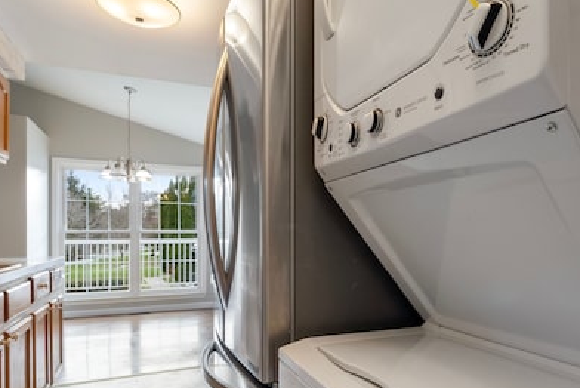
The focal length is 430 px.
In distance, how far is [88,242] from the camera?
6153 millimetres

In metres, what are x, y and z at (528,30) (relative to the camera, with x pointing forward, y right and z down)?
(0.42, 0.24, -0.16)

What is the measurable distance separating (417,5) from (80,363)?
13.5 ft

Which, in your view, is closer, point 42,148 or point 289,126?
point 289,126

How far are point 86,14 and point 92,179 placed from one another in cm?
389

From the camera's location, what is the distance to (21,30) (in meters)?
3.03

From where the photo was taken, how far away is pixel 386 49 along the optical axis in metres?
0.69

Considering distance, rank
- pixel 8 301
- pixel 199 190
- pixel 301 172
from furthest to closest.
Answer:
pixel 199 190
pixel 8 301
pixel 301 172

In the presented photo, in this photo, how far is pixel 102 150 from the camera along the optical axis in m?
6.26

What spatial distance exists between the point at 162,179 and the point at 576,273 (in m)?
6.38

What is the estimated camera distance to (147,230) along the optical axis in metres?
6.39

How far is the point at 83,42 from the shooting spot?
3.12m

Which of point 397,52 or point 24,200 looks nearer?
point 397,52

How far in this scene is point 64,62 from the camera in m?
3.49

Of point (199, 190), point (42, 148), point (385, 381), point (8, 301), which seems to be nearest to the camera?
point (385, 381)

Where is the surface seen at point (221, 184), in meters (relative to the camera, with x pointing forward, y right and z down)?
(1.37, -0.20, -0.02)

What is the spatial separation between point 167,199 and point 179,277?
116cm

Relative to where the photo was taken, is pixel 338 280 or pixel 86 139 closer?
pixel 338 280

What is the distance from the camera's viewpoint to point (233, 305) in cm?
123

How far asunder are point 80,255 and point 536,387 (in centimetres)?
638

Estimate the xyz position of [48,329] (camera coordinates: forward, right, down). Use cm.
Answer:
(291, -154, 89)

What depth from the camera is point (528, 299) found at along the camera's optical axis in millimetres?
650

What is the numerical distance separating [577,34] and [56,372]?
362 cm
